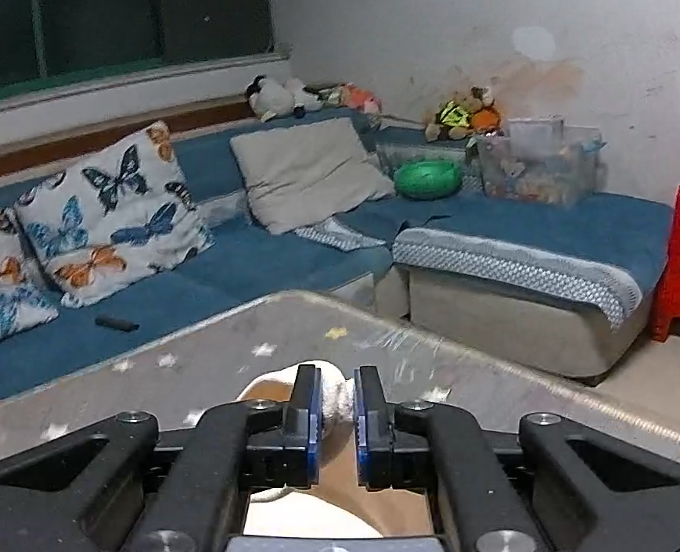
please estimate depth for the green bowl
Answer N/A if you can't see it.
About 2.18 metres.
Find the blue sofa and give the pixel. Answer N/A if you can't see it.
<256, 267>
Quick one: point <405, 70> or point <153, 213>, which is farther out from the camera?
Point <405, 70>.
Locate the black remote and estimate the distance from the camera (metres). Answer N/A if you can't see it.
<116, 324>, 1.48 metres
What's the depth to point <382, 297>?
About 1.88 metres.
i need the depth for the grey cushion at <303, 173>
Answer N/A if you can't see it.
About 2.27 metres.
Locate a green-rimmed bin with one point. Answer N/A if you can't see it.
N/A
